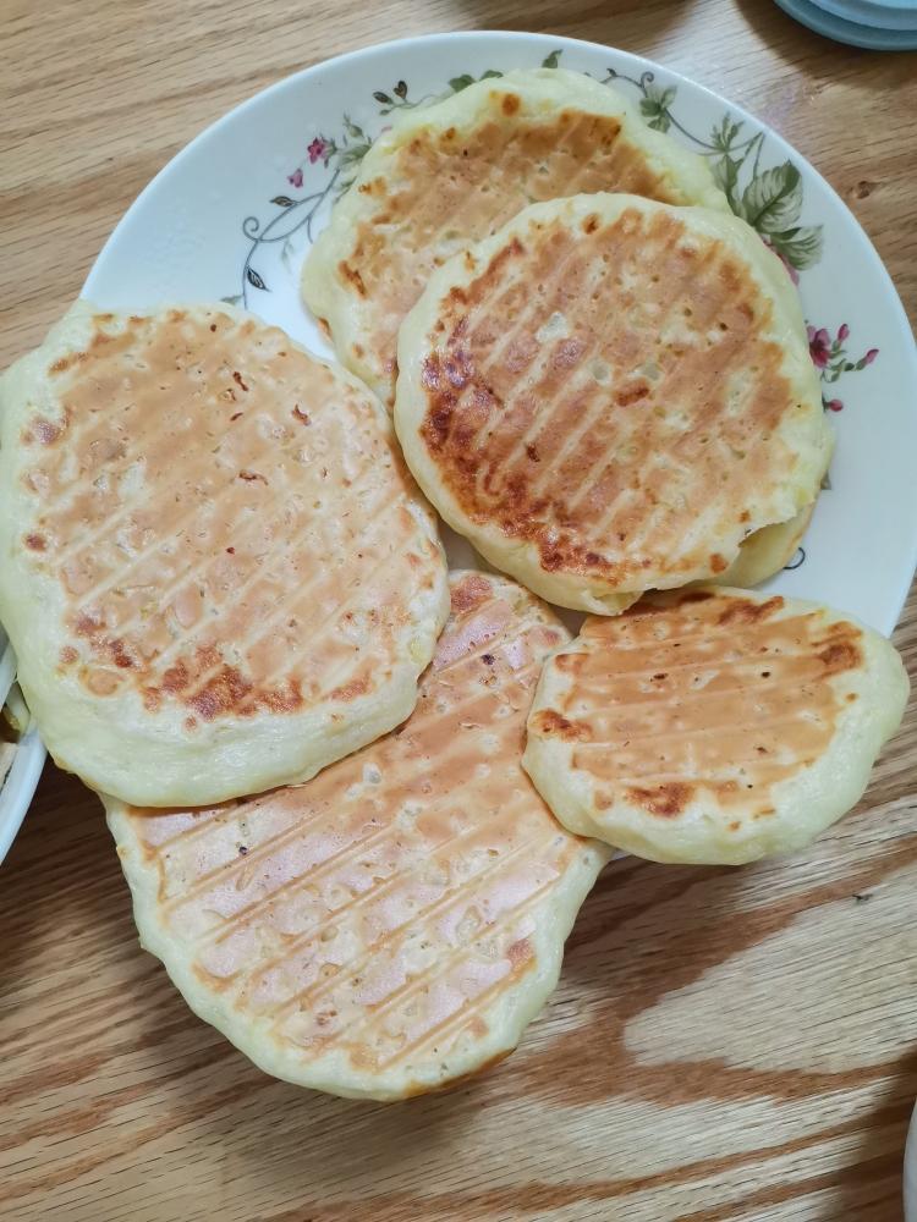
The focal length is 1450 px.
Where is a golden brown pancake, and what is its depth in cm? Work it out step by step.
Position in the image: (380, 881)
Endpoints: (230, 1039), (567, 636)
Size in pixels = sqrt((567 - 230)^2 + (1039 - 636)^2) = 525 px
Physical size ≈ 12.3 cm
Distance from the camera = focal length * physical size / size in pixels = 1450 * 12.3 / 525 = 34.0 cm
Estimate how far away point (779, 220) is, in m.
0.37
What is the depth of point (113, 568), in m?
0.34
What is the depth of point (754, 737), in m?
0.34
